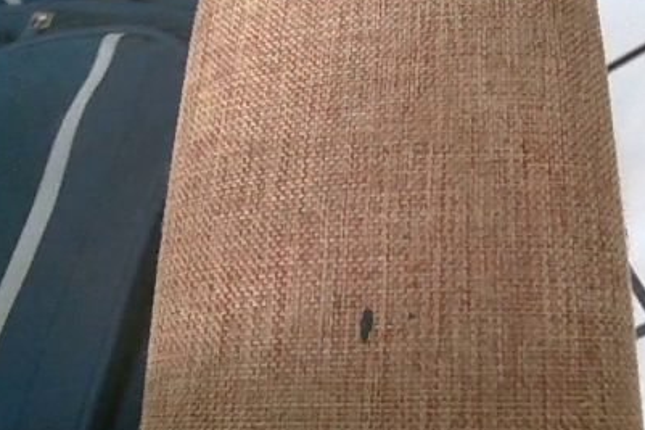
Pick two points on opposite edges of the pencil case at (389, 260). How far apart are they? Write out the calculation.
Real size ~ 5.7 cm
Edges: (160, 260), (626, 260)
Apparent size = 626 - 160 = 466 px
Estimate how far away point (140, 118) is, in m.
0.241
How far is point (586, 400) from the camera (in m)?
0.065
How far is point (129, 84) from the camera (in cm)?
25.0
